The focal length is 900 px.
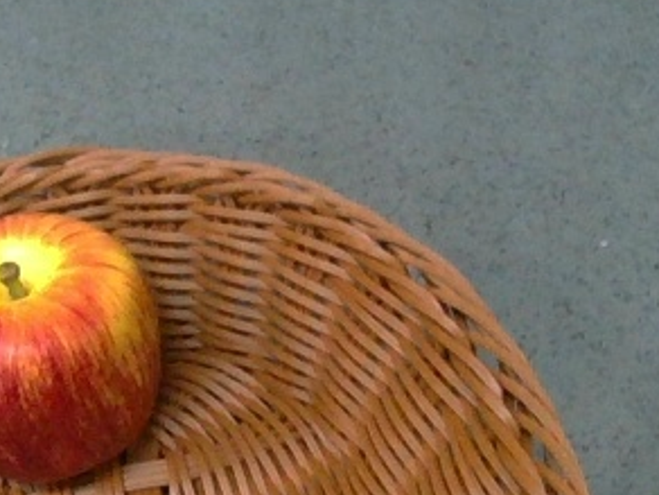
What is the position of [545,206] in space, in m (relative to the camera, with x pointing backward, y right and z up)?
(-0.363, 0.083, 0.015)

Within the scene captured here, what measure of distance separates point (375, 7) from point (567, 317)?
8.69 inches

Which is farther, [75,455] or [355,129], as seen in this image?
[355,129]

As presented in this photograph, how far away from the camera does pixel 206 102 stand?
413 mm

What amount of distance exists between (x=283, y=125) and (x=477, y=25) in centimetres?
12.4

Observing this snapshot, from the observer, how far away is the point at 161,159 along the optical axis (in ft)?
0.911

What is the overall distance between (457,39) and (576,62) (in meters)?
0.057

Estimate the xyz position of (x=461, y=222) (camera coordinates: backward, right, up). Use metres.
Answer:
(-0.356, 0.050, 0.009)

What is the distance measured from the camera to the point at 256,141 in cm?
39.1

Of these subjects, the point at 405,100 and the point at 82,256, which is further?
the point at 405,100

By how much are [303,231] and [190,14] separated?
0.250 meters

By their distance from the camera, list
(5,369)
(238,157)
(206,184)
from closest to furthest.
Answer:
(5,369)
(206,184)
(238,157)

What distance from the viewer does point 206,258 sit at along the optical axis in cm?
27.6

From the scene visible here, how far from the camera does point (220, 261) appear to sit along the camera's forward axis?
274mm

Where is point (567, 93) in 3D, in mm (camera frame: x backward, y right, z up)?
(-418, 105, 68)

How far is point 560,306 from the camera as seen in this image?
326mm

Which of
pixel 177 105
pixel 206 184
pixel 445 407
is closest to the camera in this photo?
pixel 445 407

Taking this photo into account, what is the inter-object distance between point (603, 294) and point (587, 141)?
8.9 centimetres

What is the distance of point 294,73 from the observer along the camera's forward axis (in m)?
0.430

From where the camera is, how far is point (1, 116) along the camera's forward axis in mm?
407

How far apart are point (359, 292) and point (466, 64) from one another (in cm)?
21.5

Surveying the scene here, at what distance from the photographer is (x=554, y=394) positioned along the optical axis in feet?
0.977
